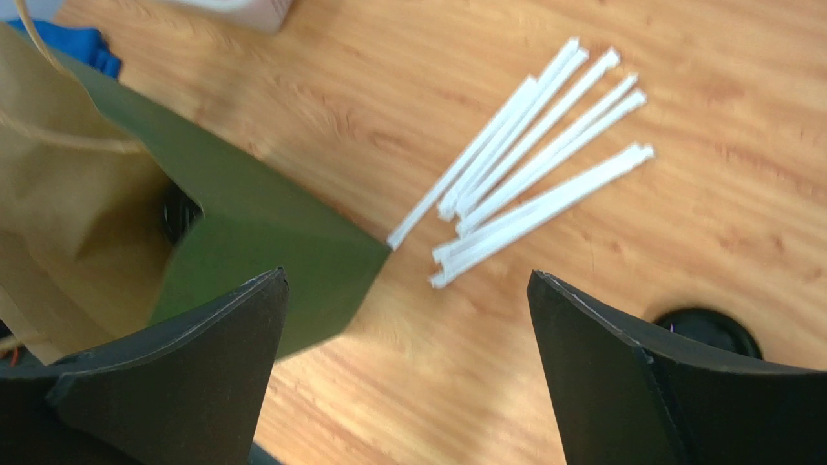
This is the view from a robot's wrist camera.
How far away is the coffee cup @ [179, 215] from the hand's fingertips? Answer: Approximately 0.340 m.
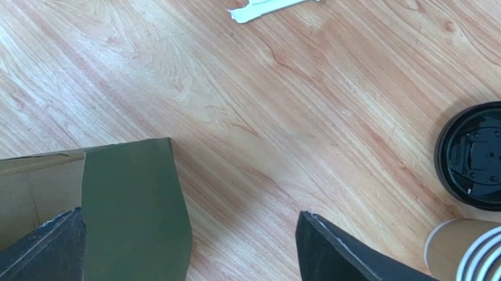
How far away is the round black lid @ [496, 156] from the hand's fingertips? Answer: Approximately 0.358 m.
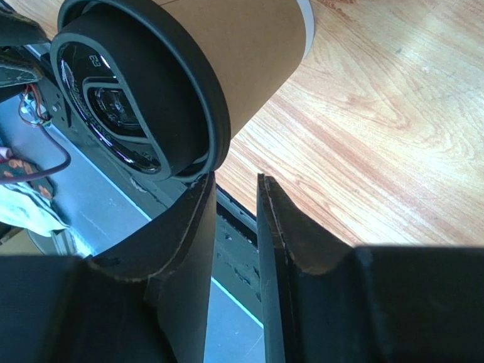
How far away is the cup @ [240, 19] from the hand's fingertips? Answer: Approximately 0.065 m.
